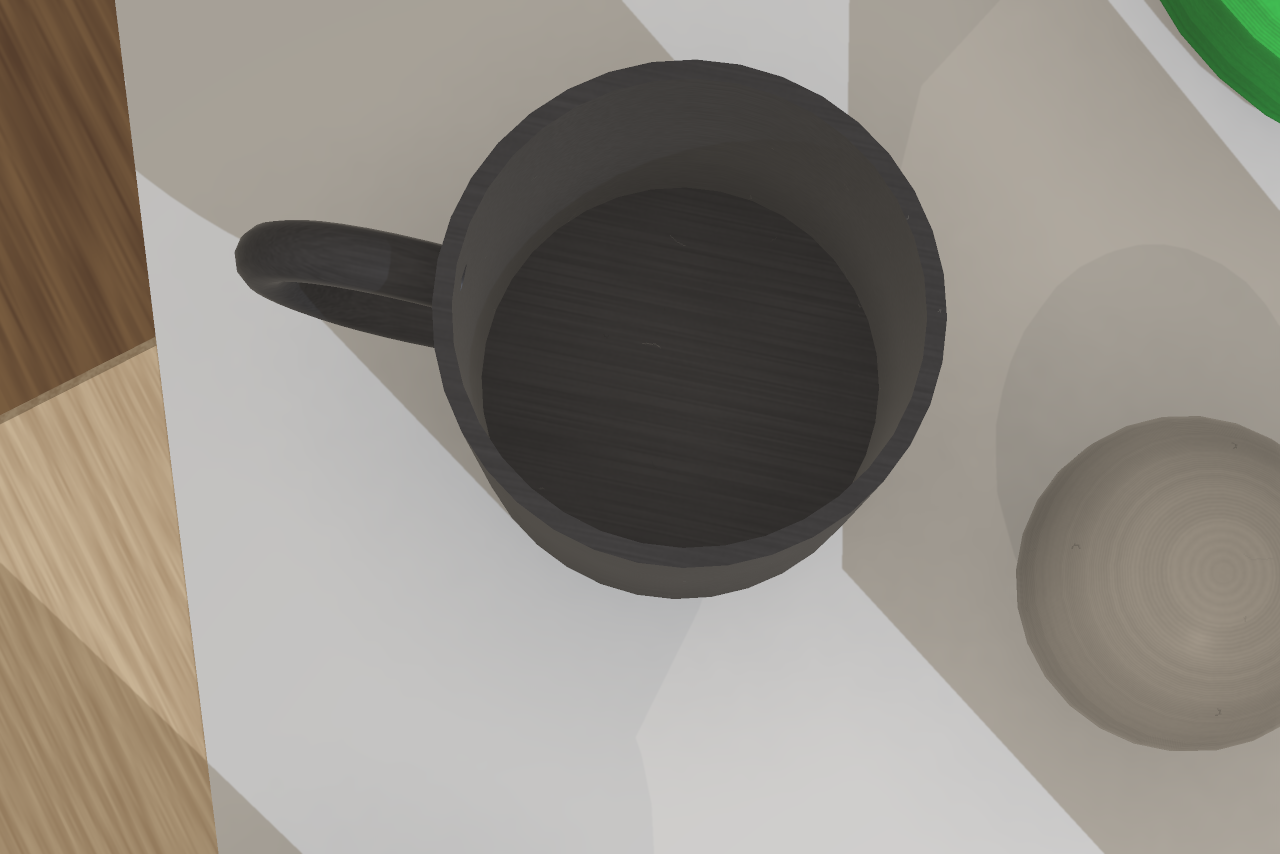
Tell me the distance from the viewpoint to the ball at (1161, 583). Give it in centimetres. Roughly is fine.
roughly 41 centimeters
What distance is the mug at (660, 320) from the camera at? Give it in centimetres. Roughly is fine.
roughly 47 centimeters
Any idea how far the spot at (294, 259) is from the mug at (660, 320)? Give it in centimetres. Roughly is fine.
roughly 9 centimeters
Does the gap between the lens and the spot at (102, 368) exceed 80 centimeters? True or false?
false
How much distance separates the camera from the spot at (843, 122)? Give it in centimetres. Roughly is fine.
roughly 39 centimeters
